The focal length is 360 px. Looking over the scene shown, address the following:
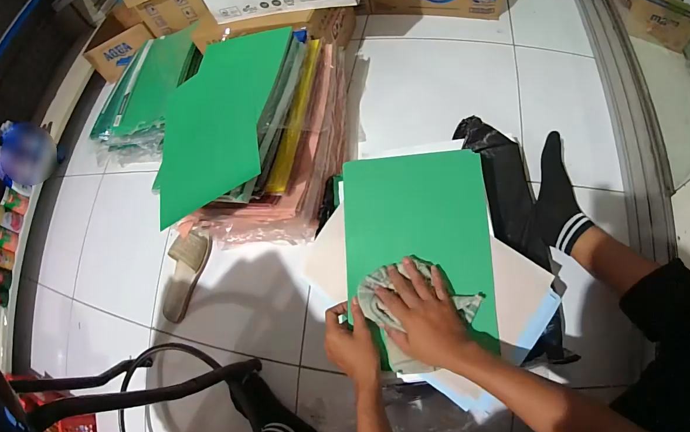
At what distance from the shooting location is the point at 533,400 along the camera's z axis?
0.329 m

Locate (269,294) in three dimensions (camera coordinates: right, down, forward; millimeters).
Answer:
(-153, 151, 696)

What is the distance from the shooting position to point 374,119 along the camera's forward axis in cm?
77.8

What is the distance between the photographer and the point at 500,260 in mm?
490

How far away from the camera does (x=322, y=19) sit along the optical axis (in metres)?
0.709

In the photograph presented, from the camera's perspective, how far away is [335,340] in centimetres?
47.2

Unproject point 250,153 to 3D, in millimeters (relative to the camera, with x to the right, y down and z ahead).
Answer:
(-144, -94, 529)

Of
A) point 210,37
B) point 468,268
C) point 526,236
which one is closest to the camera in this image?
point 468,268

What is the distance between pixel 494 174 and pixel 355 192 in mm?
257

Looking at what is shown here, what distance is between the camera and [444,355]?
412 millimetres

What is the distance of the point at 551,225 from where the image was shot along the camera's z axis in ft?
1.793

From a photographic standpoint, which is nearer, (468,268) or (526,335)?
(526,335)

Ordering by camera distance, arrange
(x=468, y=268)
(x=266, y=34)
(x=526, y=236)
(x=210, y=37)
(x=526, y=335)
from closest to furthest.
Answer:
(x=526, y=335), (x=468, y=268), (x=526, y=236), (x=266, y=34), (x=210, y=37)

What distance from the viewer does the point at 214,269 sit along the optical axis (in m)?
0.746

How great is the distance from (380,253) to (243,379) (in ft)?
1.141

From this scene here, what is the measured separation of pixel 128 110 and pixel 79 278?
53.1cm

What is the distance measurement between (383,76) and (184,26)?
2.099 ft

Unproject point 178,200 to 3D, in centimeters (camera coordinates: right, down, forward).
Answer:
(-27.6, -2.8, 55.2)

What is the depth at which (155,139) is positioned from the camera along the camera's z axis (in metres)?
0.808

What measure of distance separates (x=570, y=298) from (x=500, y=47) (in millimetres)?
631

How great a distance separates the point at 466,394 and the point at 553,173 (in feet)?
1.377

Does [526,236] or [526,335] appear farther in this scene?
[526,236]

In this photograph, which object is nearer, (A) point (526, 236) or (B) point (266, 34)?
(A) point (526, 236)
